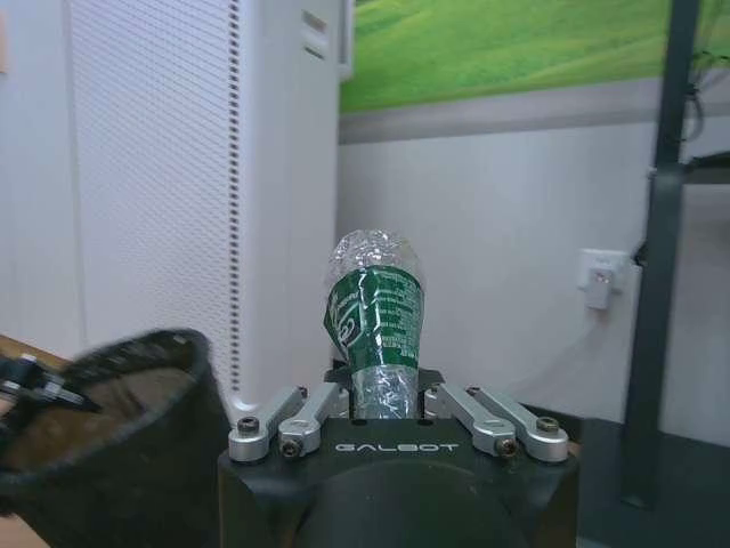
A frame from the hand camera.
Who's farther from the camera here, pixel (424, 169) or pixel (260, 361)?

pixel (424, 169)

how far is it pixel (260, 361) to pixel (164, 235)
A rough figure will do.

31 cm

What is the distance between the camera and pixel (164, 235)? A rough figure will do.

86 cm

